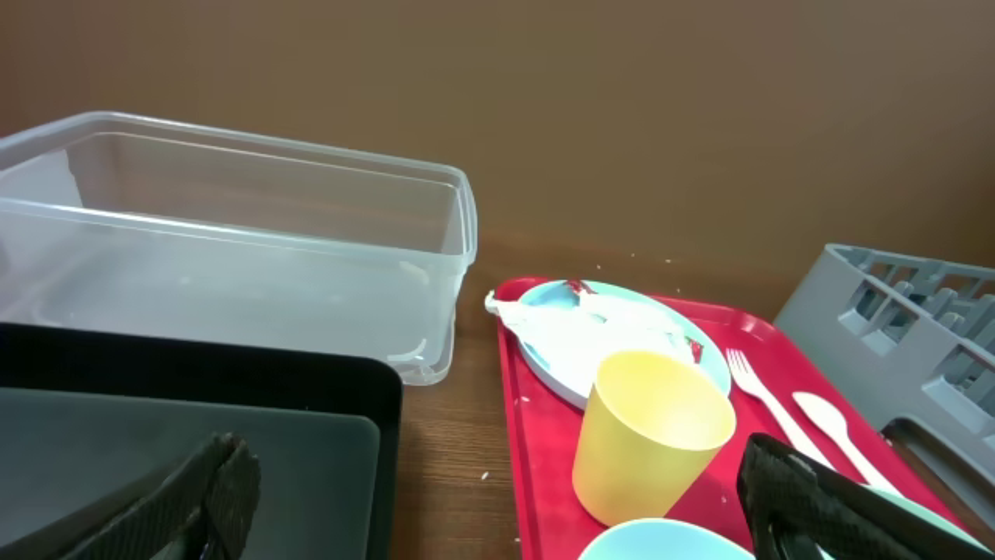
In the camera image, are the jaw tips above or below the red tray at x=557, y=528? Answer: above
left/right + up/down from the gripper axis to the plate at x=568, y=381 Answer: right by 5.3cm and down by 16.6cm
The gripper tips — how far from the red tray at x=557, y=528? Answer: 21.4cm
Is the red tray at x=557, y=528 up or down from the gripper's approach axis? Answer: down
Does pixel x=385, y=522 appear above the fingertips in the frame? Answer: no
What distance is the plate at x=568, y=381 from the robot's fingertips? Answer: 29.8cm
